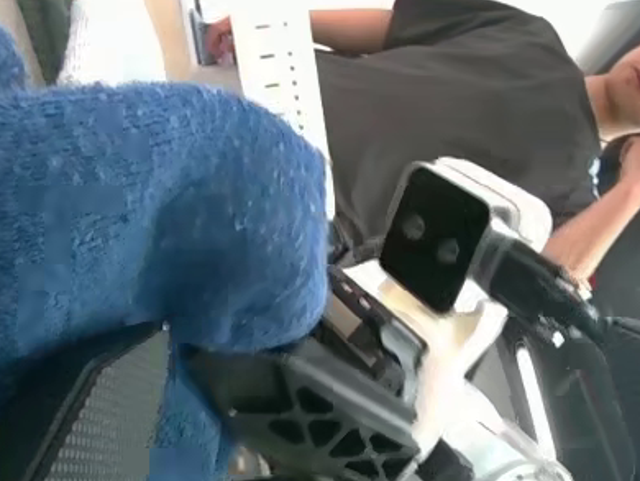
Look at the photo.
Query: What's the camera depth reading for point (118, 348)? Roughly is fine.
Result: approx. 8 centimetres
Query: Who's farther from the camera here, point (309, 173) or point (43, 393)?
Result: point (309, 173)
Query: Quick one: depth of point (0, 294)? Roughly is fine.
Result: approx. 7 centimetres
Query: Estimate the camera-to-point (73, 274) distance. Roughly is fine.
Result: approx. 8 centimetres
